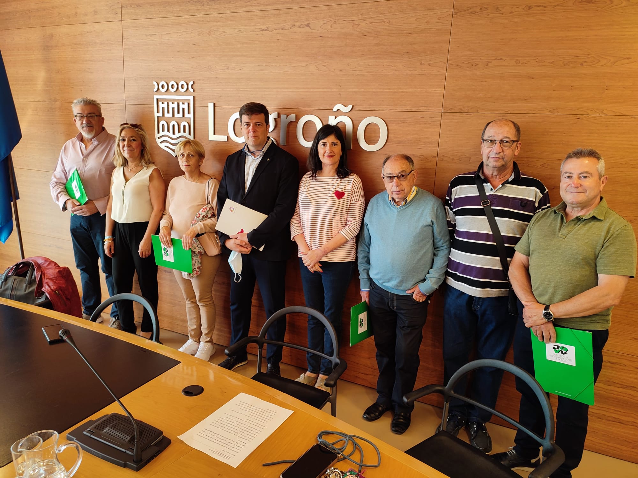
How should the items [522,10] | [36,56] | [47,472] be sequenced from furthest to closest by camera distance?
[36,56], [522,10], [47,472]

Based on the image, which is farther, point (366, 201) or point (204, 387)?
point (366, 201)

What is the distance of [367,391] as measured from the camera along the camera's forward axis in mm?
3227

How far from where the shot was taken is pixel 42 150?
14.6 ft

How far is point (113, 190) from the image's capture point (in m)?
3.56

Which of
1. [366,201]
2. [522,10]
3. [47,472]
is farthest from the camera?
[366,201]

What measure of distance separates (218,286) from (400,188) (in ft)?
6.52

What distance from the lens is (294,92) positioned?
3.16 meters

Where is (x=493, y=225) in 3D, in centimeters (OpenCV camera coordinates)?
(100, -8, 242)

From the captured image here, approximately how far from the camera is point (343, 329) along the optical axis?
3.30m

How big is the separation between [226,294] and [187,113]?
159cm

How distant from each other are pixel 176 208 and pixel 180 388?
1967 millimetres

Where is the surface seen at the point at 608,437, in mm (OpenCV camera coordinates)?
(1813, 1244, 2645)

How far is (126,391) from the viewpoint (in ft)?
5.39

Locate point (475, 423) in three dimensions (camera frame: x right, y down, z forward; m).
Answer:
(1.00, 1.18, 2.69)

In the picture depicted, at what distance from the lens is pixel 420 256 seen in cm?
260

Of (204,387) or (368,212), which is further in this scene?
(368,212)

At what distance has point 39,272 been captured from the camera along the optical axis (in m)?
2.93

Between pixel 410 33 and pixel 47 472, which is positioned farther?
pixel 410 33

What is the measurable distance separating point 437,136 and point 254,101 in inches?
57.3

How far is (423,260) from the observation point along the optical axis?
8.56 ft

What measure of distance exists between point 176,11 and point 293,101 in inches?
51.4

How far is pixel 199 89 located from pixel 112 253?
160 cm
